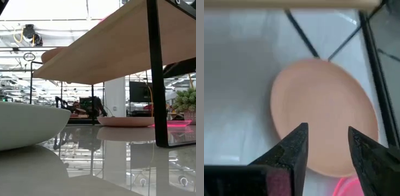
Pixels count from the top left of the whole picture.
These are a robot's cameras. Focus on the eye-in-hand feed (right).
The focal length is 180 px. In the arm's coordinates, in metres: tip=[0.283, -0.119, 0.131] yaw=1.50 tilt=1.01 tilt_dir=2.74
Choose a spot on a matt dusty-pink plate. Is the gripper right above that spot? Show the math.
Matt dusty-pink plate: at (321, 115)
Going straight down, the gripper lands at: (265, 167)
Offset right in the image ≈ 0.081 m
Offset up in the image ≈ 0.090 m
Image right, in the arm's axes = (cos(yaw), sin(yaw)) = (cos(1.50), sin(1.50)) = (0.071, 0.997)
Image up, in the arm's axes = (-sin(yaw), cos(yaw)) = (-0.997, 0.071)
Move = offset right × image right + offset up × image up = 0.081 × (0.071, 0.997) + 0.090 × (-0.997, 0.071) = (-0.084, 0.087) m
Target = tip + move = (0.283, -0.119) + (-0.084, 0.087) = (0.199, -0.032) m
Length of the move = √((-0.084)² + 0.087²) = 0.121 m
Lined up (within 0.02 m)? 0.121 ≥ 0.02, so no
